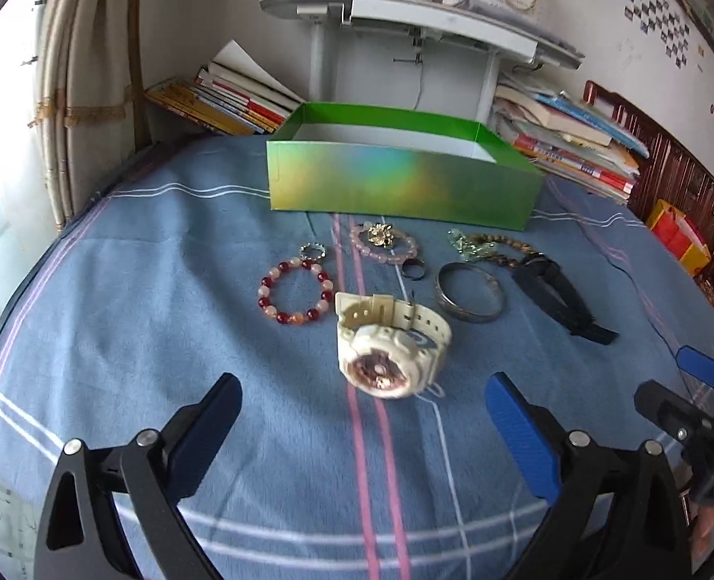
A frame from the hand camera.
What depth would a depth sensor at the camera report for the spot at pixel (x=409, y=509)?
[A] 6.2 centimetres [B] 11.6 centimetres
B
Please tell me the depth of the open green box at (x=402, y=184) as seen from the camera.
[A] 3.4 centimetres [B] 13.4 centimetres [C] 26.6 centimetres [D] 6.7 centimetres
C
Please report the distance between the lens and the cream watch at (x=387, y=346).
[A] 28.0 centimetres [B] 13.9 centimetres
B
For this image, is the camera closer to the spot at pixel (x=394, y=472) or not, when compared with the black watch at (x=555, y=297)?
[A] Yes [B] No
A
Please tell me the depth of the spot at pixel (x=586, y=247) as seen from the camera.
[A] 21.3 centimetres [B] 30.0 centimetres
B
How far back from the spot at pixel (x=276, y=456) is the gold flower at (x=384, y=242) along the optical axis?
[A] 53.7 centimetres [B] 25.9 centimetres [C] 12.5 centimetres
C
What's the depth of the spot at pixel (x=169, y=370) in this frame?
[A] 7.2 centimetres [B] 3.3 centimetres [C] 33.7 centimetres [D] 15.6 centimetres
D
